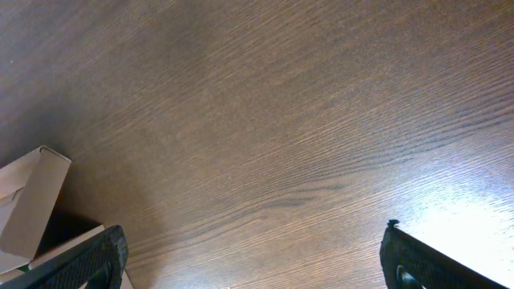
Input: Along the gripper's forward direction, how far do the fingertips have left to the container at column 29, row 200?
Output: 16.6 centimeters from the fingertips.
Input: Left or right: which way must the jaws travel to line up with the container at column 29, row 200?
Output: For the container at column 29, row 200, it's left.
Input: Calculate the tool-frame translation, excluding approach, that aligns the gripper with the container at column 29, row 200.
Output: Go 25.7 centimeters left and 10.9 centimeters down.
